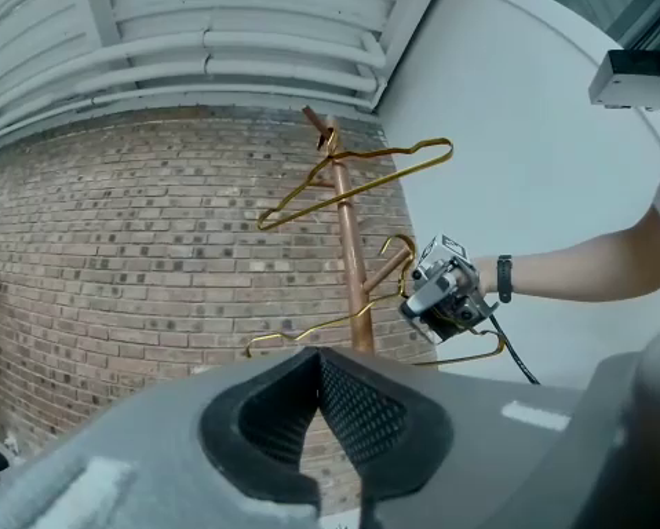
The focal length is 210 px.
Q1. So which is further, point (459, 138) or the rack at (352, 256)?
A) the rack at (352, 256) B) point (459, 138)
A1. B)

Q2. Estimate the distance from the camera to point (414, 92).
A) 1.29 m B) 2.57 m C) 0.91 m D) 1.82 m
A2. C)

Q3. Would point (396, 119) be farther from the viewpoint than point (430, 357)?
A) No B) Yes
A3. B)

Q4. Depth of point (349, 262) from the viewer?
A) 0.04 m B) 0.33 m C) 0.09 m D) 0.17 m
A4. B)

Q5. Quick one: point (449, 205) nearer the lens than point (346, 441)?
A) Yes B) No
A5. B)

